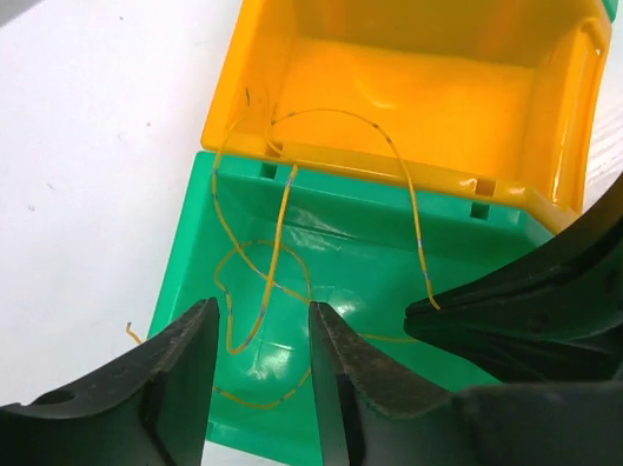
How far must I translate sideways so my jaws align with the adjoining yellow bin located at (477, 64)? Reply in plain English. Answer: The lateral offset of the adjoining yellow bin located at (477, 64) from the gripper fingertips is 0.123 m right.
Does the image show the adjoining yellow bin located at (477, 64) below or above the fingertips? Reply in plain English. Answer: In the image, the adjoining yellow bin located at (477, 64) is above the fingertips.
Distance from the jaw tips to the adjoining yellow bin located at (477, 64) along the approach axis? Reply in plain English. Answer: Measured along the approach axis, the fingertips are short of the adjoining yellow bin located at (477, 64) by 0.176 m.
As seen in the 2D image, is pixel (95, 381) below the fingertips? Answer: Yes.
